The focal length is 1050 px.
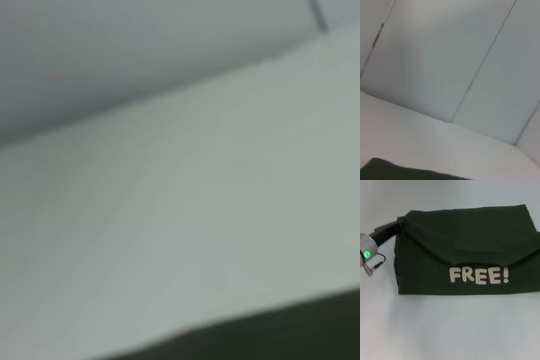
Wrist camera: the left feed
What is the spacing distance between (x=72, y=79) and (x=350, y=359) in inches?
19.48

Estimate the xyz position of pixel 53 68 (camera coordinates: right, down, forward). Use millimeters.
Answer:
(-110, -97, 913)

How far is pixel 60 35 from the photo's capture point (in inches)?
35.31

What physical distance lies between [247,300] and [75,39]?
1.314 ft

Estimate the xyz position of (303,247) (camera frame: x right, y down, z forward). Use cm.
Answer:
(6.9, 3.8, 58.9)

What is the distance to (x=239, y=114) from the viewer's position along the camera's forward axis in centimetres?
79.4

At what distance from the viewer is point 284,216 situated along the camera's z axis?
2.058 feet

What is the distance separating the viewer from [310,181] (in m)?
0.654

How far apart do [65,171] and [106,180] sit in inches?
2.54

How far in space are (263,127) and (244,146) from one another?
0.025 meters

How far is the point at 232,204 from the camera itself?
66.8 centimetres

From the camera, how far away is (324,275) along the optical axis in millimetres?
556

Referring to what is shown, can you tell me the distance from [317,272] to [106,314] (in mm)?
129

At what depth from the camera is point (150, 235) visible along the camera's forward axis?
0.676 m

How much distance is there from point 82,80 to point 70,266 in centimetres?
27.3

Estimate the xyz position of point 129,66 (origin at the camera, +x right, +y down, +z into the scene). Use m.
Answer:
(-0.043, -0.097, 0.899)

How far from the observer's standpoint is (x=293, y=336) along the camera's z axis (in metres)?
0.514

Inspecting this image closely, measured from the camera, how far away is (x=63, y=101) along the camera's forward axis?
92.6 cm
